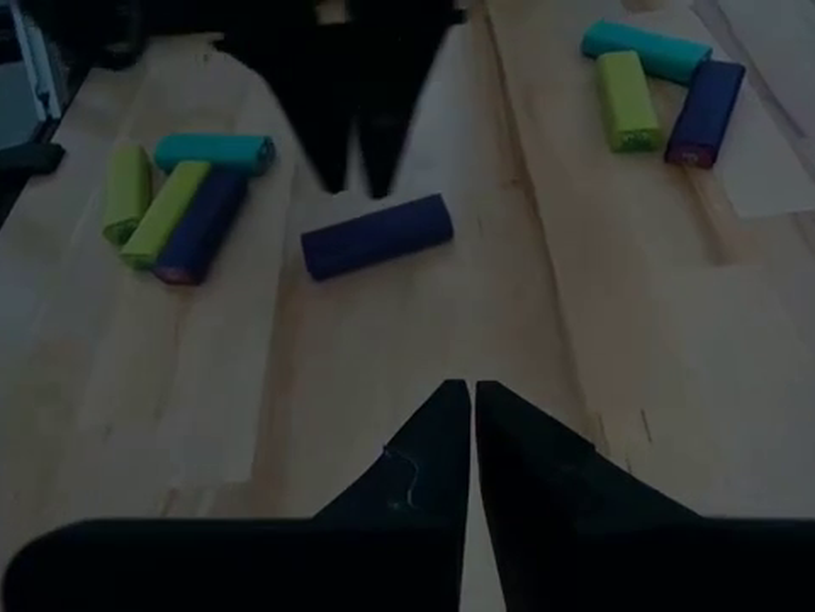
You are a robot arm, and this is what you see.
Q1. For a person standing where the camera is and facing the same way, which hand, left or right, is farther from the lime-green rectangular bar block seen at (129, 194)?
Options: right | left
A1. right

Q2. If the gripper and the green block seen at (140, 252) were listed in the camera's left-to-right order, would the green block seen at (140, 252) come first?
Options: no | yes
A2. yes

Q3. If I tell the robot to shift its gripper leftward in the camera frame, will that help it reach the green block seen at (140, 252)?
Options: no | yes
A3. yes

